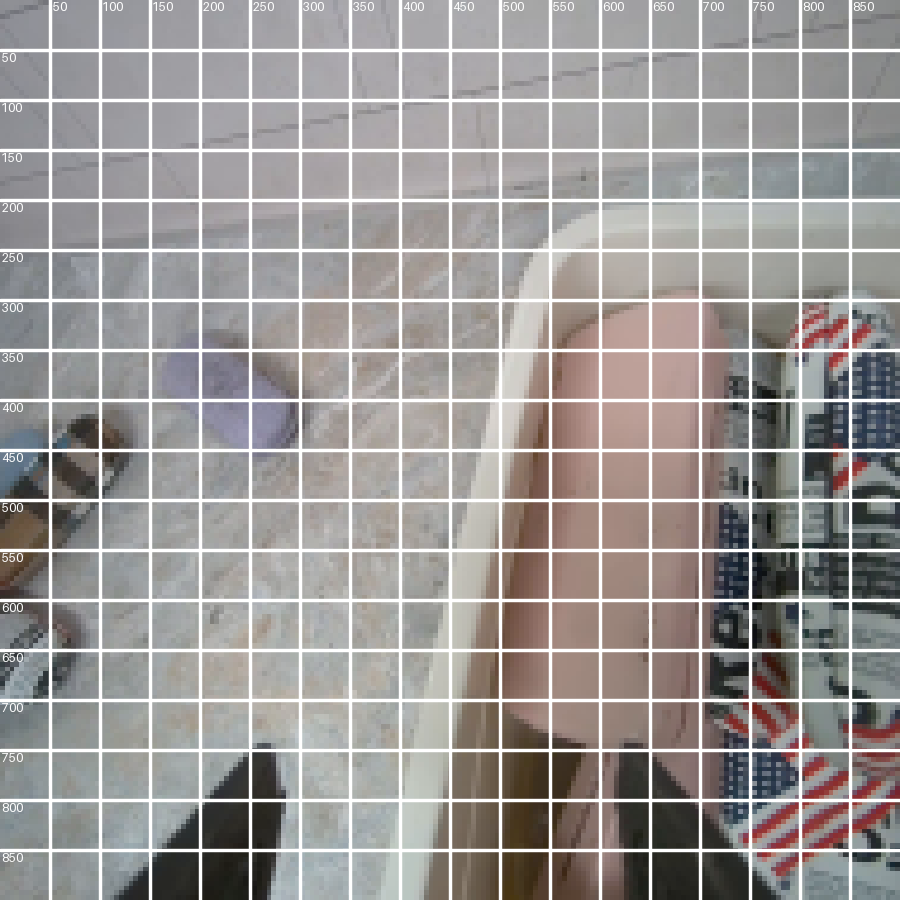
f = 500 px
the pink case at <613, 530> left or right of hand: Right
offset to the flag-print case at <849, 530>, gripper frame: Right: 0.125 m / up: 0.005 m / forward: 0.070 m
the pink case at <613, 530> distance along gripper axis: 0.090 m
